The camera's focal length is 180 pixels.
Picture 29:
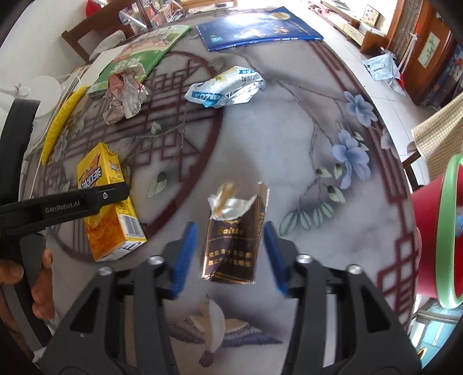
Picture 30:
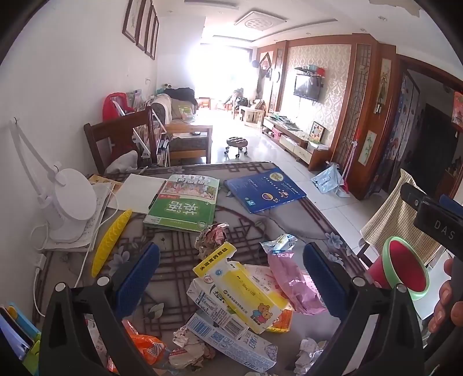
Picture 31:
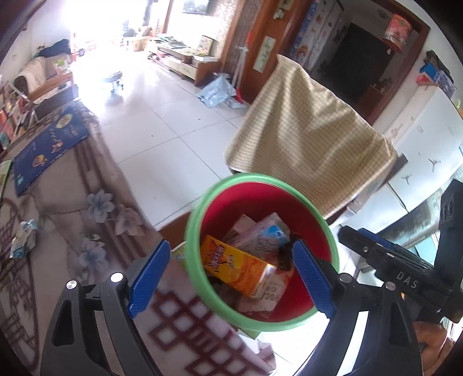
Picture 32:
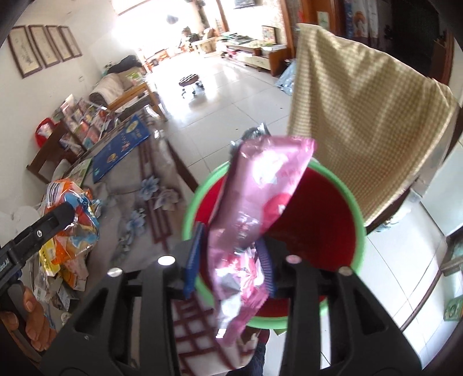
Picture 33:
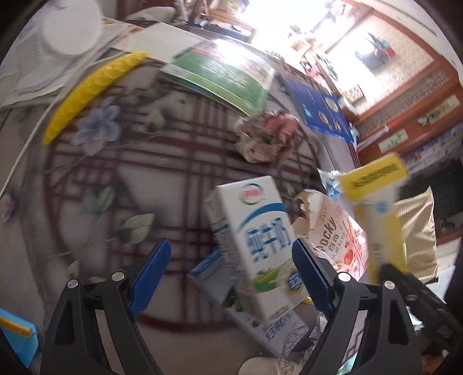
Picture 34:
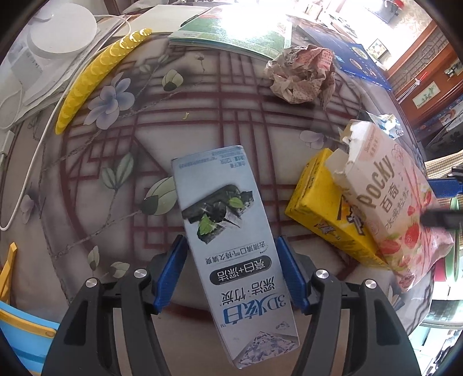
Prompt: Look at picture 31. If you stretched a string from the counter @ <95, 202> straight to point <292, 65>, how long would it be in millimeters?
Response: 534 millimetres

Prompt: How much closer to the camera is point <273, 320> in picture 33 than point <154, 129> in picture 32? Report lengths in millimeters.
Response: 422 millimetres

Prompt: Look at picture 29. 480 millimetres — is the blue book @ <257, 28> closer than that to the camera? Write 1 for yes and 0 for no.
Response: 1

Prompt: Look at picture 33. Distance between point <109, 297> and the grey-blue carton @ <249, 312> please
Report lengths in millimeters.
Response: 105 millimetres

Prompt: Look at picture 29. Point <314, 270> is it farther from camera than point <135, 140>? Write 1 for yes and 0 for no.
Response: 0

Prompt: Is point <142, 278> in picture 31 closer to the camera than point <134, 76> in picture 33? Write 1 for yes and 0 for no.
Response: 1

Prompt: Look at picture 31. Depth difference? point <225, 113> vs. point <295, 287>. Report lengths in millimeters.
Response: 1544 millimetres

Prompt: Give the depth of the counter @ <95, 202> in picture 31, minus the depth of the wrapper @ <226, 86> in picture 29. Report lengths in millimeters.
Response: 60 millimetres

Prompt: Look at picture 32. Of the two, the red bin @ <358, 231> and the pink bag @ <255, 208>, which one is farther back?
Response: the red bin

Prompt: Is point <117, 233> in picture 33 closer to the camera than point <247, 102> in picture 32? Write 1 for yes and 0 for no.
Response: 1

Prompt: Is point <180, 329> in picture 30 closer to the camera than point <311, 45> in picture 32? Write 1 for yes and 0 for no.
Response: 1

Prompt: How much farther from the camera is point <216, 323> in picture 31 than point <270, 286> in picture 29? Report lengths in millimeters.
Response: 59 millimetres

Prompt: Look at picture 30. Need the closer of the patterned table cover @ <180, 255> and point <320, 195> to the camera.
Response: the patterned table cover @ <180, 255>

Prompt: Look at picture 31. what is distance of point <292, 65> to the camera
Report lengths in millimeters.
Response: 350 millimetres

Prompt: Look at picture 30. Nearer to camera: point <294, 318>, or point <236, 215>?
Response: point <294, 318>

